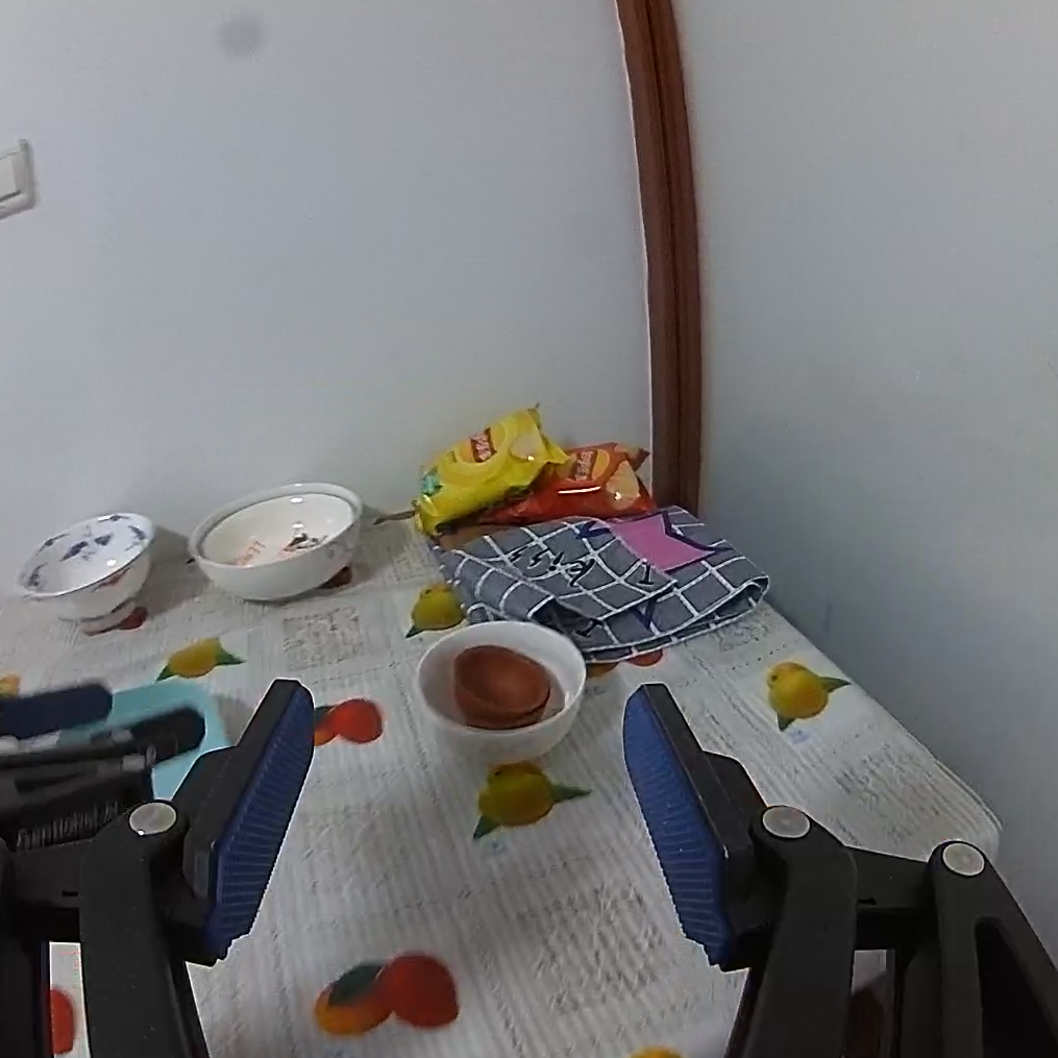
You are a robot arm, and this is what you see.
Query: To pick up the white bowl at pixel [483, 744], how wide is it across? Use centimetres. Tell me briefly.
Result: Approximately 11.7 centimetres.
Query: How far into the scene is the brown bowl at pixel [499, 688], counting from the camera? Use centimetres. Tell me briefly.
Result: The camera is 46.1 centimetres from the brown bowl at pixel [499, 688].
